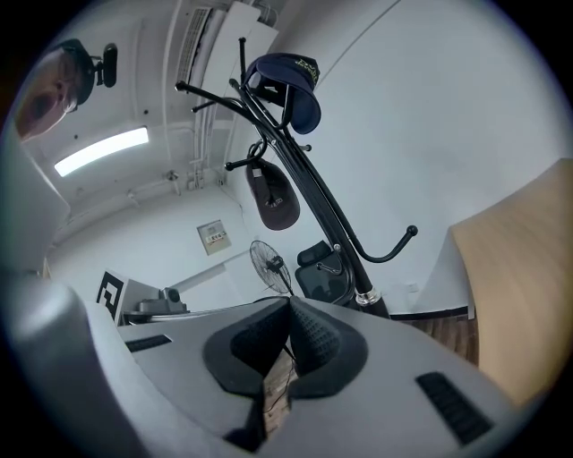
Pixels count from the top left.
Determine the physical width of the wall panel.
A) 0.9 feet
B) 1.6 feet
B
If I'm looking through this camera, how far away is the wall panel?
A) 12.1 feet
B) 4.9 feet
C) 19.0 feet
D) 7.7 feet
D
